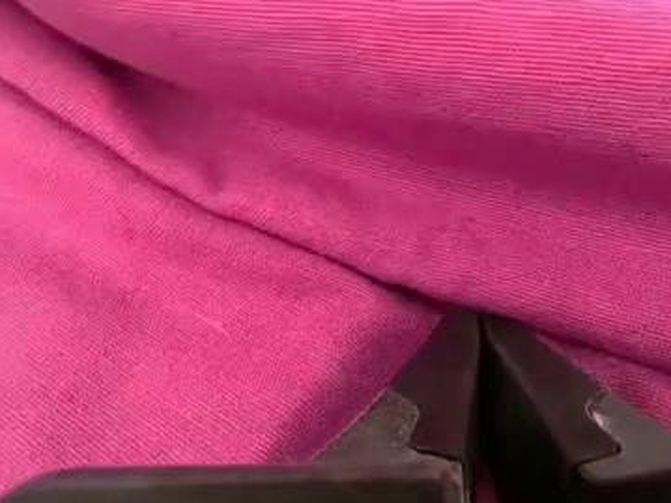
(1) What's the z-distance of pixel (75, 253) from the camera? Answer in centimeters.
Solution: around 13.5 cm
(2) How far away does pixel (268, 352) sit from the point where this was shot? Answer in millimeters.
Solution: around 117 mm
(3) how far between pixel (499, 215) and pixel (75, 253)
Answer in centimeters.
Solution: around 8.9 cm
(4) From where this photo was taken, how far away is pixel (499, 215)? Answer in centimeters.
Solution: around 10.6 cm
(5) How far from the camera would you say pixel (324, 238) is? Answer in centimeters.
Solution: around 12.0 cm
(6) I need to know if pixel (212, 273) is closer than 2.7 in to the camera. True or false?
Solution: false
